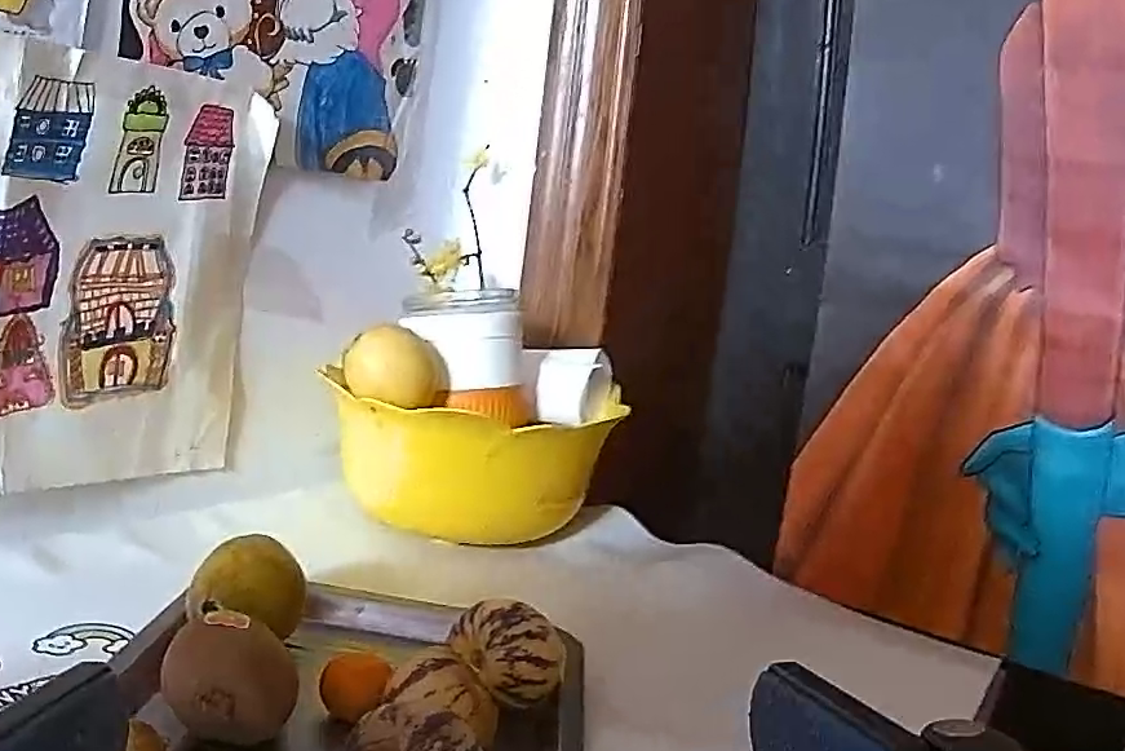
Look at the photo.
In the picture, is the round green-yellow fruit at (248,583) further left or further right than the yellow bowl at (461,473)?
left
Is the width of the yellow fruit at (393,366) shorter than 10 centimeters?
yes
Going by the photo, to move the brown kiwi to where the yellow bowl at (461,473) is, would you go right or left?
right
Using the yellow bowl at (461,473) as the baseline, is the brown kiwi closer to the camera or farther from it?
closer
